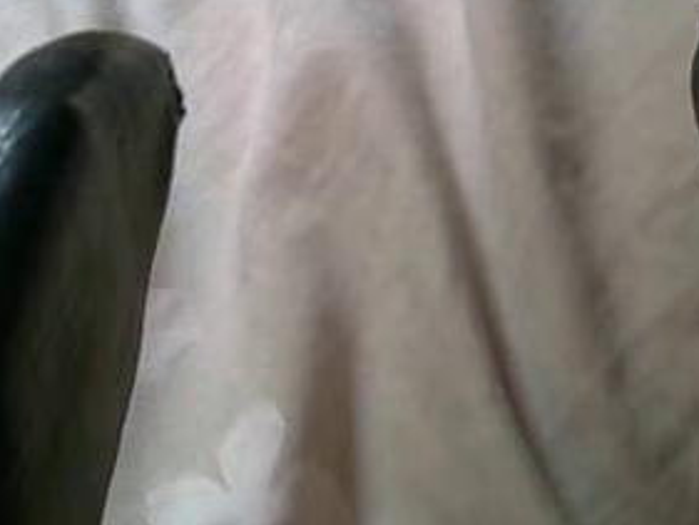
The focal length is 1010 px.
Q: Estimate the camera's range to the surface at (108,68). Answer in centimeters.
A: 8.3 centimeters
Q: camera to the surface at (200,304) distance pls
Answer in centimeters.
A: 21.6 centimeters
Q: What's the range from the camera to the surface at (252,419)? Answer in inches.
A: 7.7 inches
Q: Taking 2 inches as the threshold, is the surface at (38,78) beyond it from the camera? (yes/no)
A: Yes
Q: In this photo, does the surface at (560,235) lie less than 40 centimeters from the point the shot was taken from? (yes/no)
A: Yes
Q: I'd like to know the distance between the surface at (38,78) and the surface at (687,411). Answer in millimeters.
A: 138 millimeters
